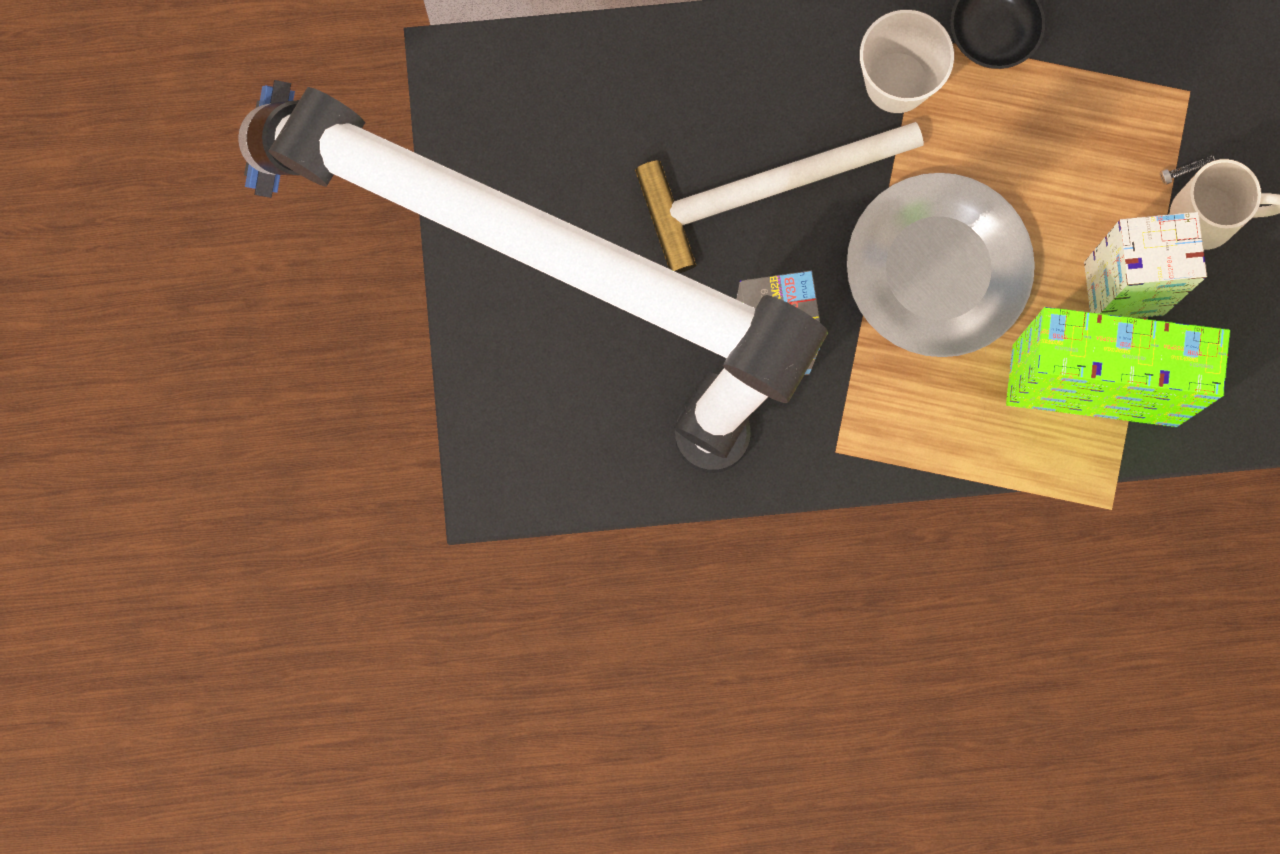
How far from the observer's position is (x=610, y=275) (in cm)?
199.7

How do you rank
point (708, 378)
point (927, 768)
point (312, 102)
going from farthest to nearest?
point (927, 768) > point (708, 378) > point (312, 102)

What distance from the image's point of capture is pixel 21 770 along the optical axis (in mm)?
3454

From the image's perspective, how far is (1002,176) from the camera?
2620 mm

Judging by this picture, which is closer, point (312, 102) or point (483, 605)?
point (312, 102)

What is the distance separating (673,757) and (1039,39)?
4.016ft

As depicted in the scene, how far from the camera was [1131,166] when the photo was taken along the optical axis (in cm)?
262.1

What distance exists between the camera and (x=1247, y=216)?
253.4 cm

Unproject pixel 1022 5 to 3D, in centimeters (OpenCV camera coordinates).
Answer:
(38.1, -42.0, 263.3)

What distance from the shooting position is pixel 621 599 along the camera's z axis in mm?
3483

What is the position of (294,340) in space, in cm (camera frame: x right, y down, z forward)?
(-46.1, -11.6, 353.0)

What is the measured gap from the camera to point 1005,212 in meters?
2.60

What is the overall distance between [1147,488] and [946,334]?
1.00 meters

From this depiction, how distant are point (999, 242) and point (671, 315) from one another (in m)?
0.71

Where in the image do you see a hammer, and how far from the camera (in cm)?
(755, 187), 259.3 cm

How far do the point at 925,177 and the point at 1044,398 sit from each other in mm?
255

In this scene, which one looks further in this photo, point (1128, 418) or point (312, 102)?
point (1128, 418)

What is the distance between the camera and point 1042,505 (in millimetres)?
3498
